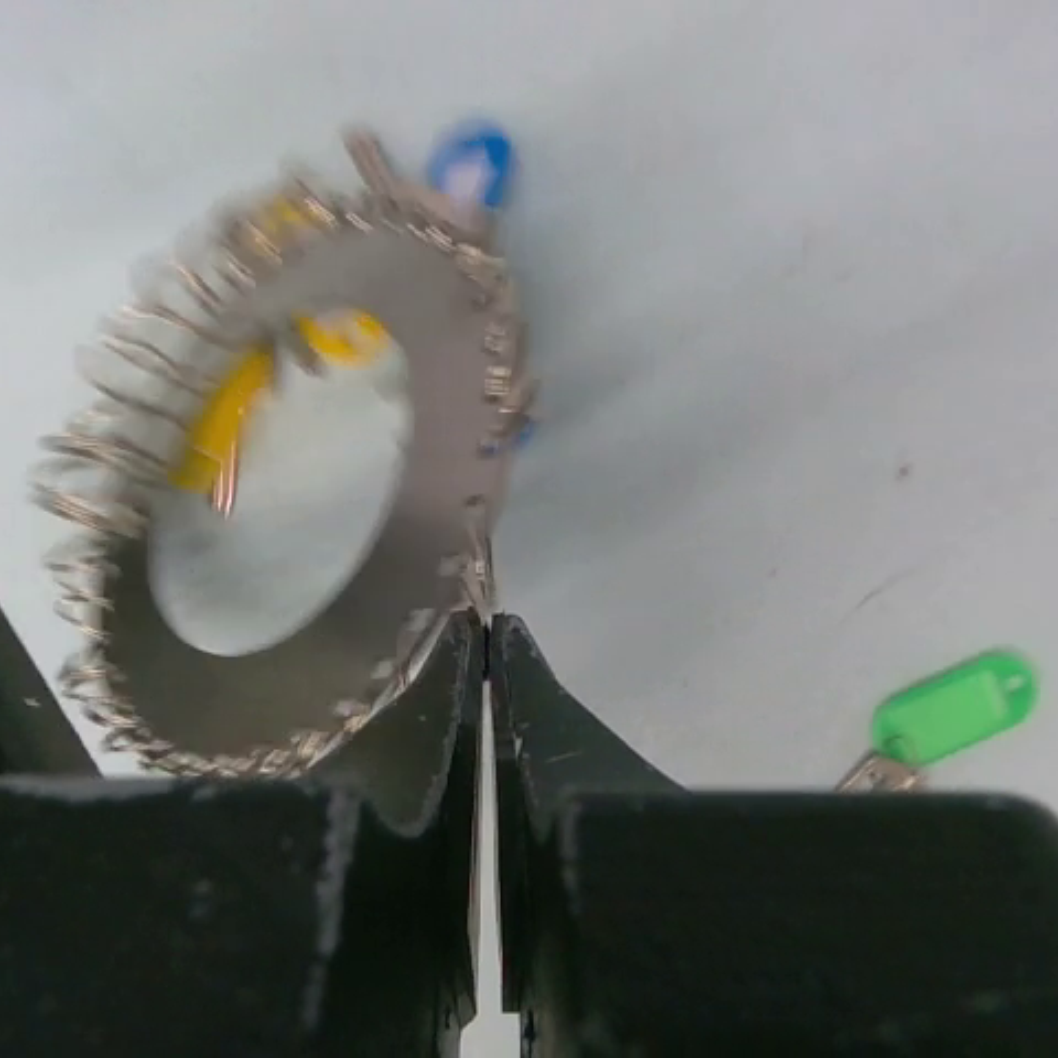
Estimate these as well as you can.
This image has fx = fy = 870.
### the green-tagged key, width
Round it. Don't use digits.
one inch

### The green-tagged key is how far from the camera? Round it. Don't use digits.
ten inches

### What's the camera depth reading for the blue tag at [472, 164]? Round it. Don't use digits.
nine inches

